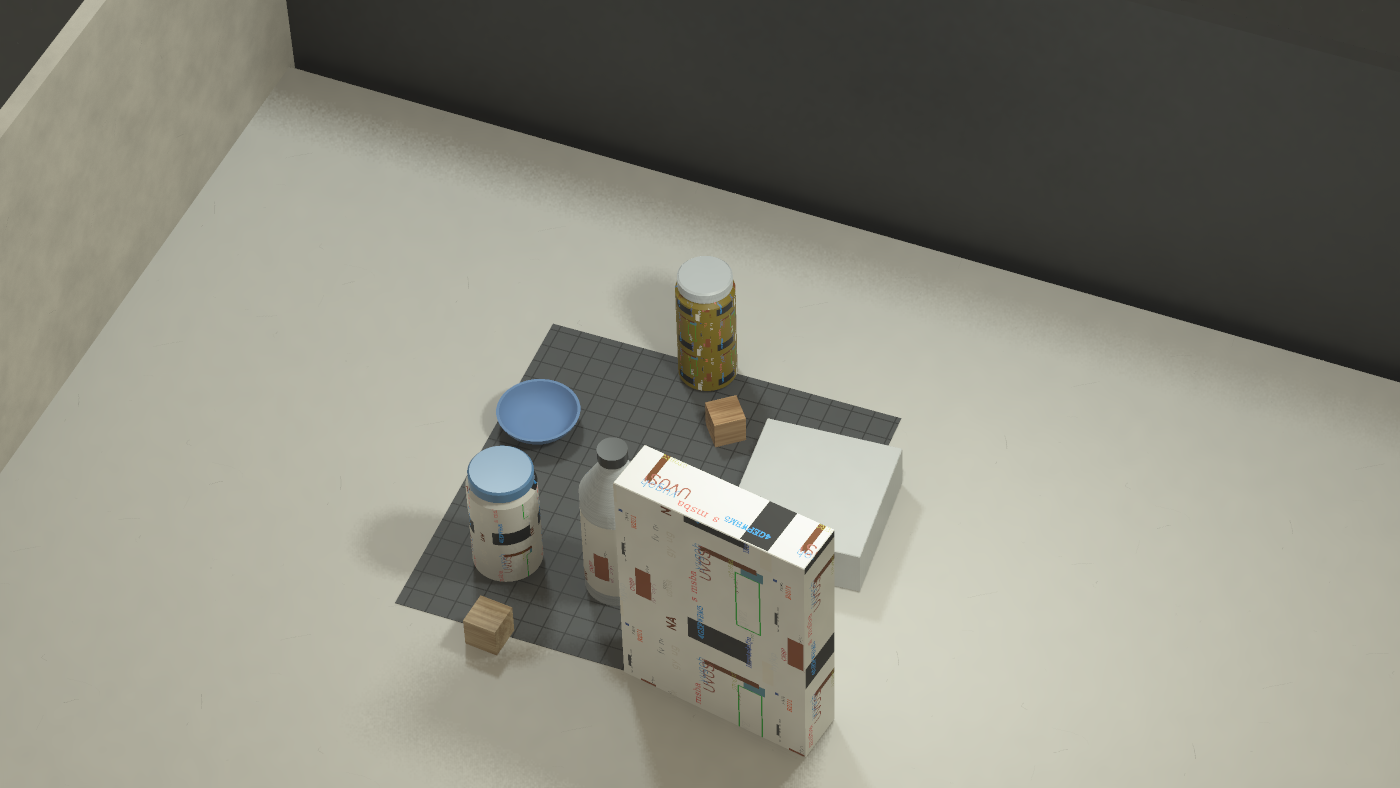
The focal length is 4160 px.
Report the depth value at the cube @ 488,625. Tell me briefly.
Relative to the camera, the cube @ 488,625 sits at a depth of 4.04 m.

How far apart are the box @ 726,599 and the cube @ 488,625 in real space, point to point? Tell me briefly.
A string stretched from the box @ 726,599 to the cube @ 488,625 would measure 0.29 m.

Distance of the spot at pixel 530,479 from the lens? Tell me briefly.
In this image, the depth of the spot at pixel 530,479 is roughly 4.04 m.

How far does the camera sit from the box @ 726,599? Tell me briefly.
Looking through the camera, the box @ 726,599 is about 3.86 m away.

